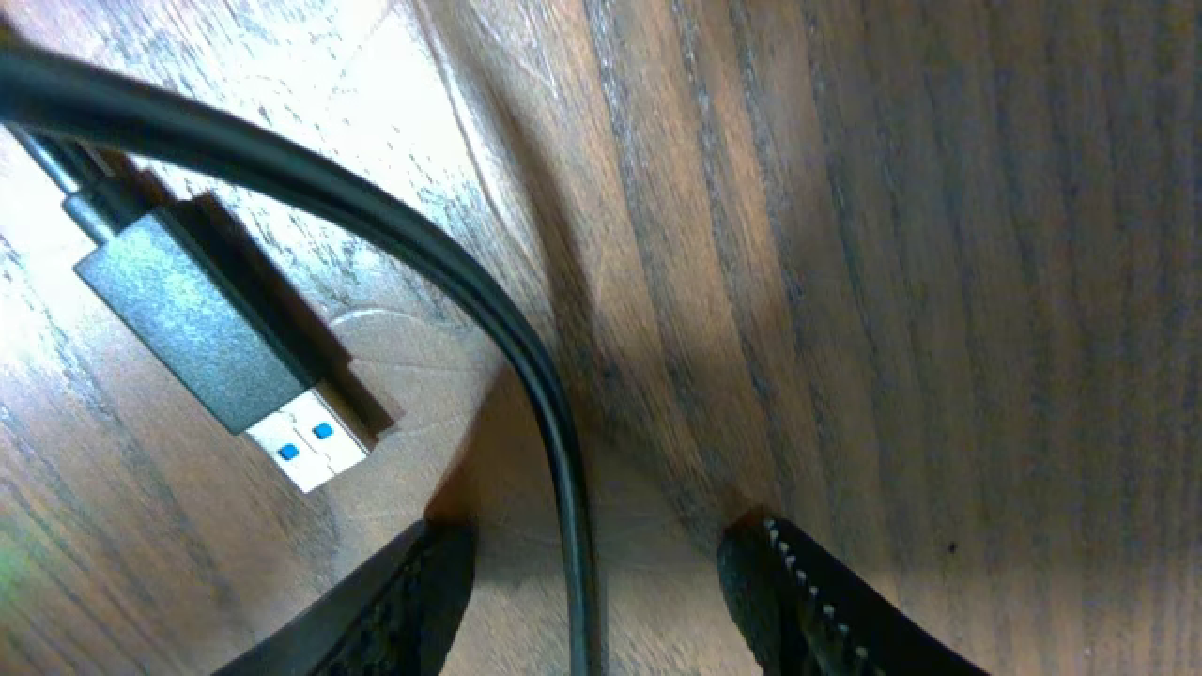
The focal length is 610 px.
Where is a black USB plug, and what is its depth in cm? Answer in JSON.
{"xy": [164, 271], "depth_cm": 7.1}
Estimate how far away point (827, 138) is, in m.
0.071
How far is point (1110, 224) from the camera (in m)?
0.075
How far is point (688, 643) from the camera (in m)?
0.103
